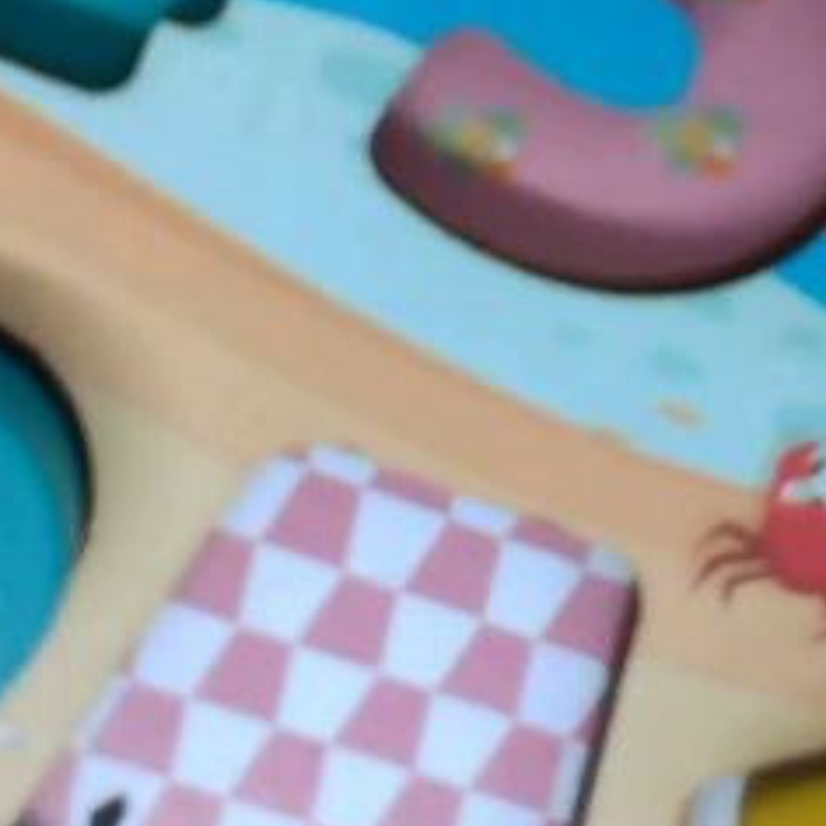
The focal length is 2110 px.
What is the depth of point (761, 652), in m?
0.129
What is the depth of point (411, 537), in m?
0.128
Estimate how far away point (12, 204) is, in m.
0.115
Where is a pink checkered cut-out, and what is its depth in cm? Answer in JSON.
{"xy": [327, 775], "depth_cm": 13.2}
